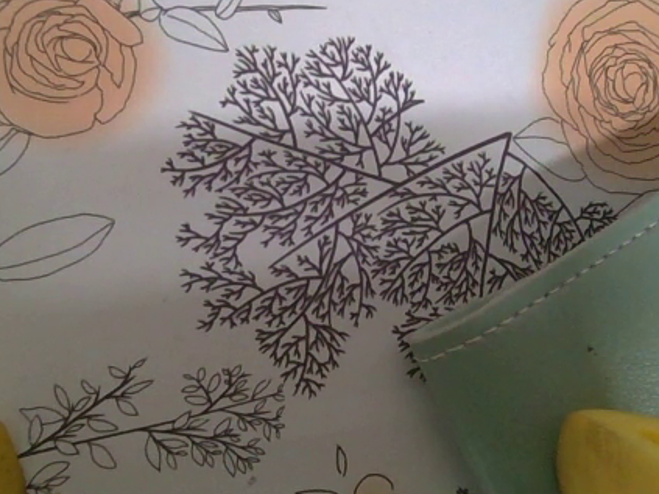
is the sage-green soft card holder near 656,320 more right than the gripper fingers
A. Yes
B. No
A
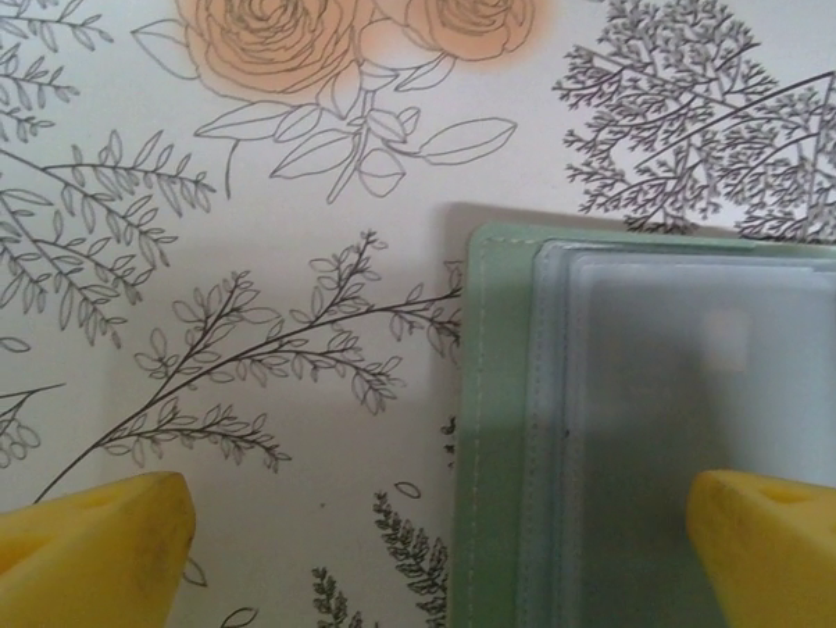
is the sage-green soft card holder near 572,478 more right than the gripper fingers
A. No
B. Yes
B
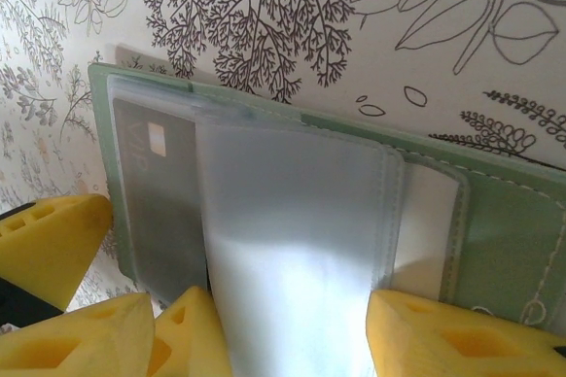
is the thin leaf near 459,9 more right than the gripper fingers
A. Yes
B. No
A
